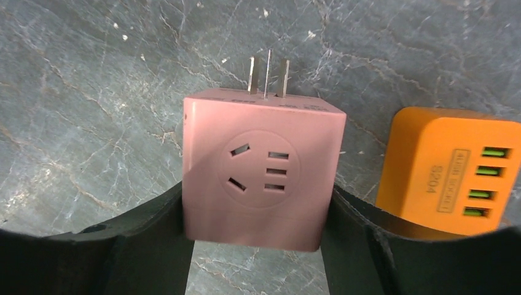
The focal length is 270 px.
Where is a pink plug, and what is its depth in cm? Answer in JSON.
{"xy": [263, 139], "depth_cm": 9.5}
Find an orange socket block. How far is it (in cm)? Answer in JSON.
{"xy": [453, 156], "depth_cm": 12.3}
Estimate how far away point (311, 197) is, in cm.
10.1
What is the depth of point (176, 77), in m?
0.15
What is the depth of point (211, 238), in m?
0.11
